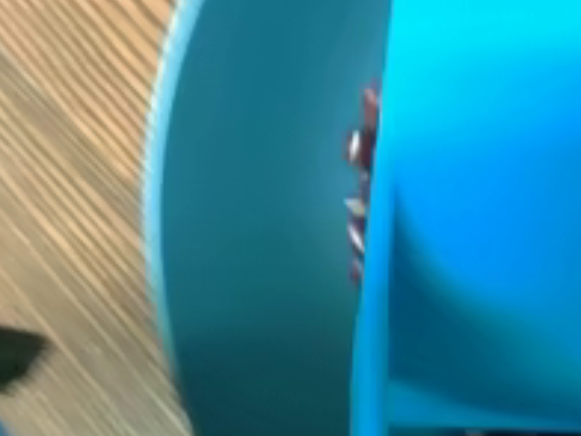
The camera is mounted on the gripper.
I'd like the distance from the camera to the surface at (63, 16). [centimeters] 31.6 centimeters
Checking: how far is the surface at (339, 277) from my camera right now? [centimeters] 20.3 centimeters
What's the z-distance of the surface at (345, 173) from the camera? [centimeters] 20.5 centimeters
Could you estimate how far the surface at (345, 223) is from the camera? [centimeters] 20.6 centimeters
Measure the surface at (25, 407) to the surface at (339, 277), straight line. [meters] 0.153 meters
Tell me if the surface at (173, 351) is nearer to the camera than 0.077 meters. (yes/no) no
